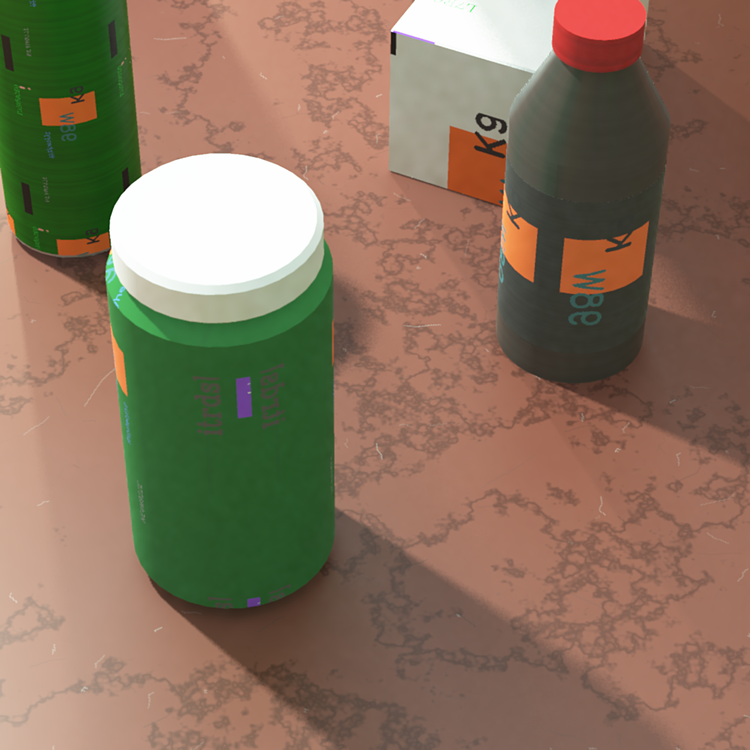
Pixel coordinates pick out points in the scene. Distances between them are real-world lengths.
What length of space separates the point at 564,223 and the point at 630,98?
49 millimetres

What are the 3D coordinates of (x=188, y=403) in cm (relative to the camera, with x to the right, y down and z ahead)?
(-5.5, 0.8, 65.3)

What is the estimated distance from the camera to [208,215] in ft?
2.119

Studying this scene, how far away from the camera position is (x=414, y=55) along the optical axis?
84.1 cm

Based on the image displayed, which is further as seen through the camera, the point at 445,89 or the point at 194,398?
the point at 445,89

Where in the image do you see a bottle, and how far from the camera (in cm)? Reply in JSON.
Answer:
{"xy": [582, 198], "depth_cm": 74.1}

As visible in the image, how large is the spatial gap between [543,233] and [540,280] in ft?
0.070

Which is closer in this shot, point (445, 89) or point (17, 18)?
point (17, 18)

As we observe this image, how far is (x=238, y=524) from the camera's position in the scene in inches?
27.17

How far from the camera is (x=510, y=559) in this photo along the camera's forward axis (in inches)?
29.24

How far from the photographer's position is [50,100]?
79.0 centimetres

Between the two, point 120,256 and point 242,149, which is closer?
point 120,256

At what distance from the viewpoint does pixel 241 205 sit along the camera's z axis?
0.649 meters

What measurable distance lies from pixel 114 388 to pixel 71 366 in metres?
0.020

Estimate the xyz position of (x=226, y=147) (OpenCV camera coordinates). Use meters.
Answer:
(-0.060, -0.092, 0.897)

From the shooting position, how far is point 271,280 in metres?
0.628

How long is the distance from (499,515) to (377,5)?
30.0 centimetres

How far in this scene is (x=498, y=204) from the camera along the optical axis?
871 millimetres
